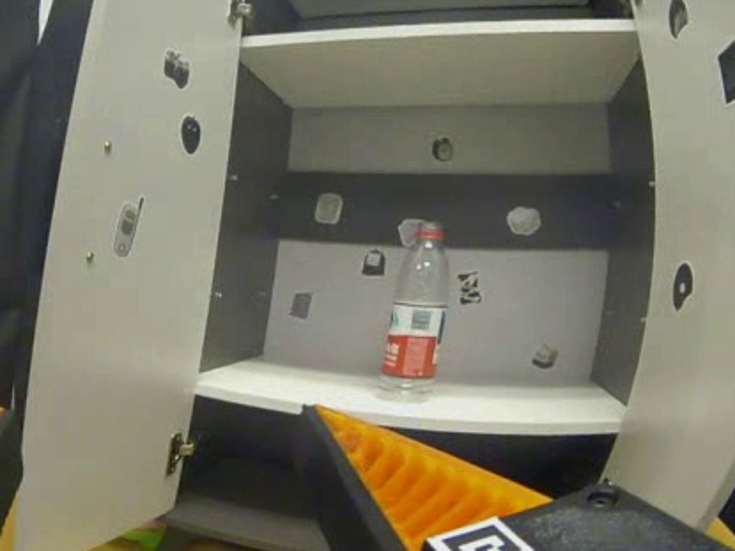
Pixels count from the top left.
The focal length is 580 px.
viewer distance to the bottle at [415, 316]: 23.9 inches
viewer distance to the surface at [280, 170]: 32.4 inches
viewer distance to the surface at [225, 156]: 23.0 inches
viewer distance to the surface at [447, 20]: 30.6 inches
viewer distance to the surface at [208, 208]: 21.9 inches
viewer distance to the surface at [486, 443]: 30.2 inches
